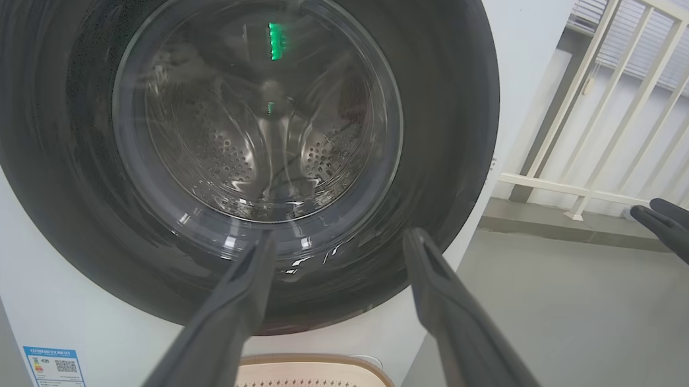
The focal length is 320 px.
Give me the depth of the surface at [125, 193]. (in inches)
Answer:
approx. 13.7 inches
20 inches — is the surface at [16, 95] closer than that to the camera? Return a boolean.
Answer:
true
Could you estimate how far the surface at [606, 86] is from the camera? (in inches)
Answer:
approx. 60.4 inches
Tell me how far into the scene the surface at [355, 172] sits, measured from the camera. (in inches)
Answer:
approx. 16.8 inches
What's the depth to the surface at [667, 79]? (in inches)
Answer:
approx. 59.4 inches
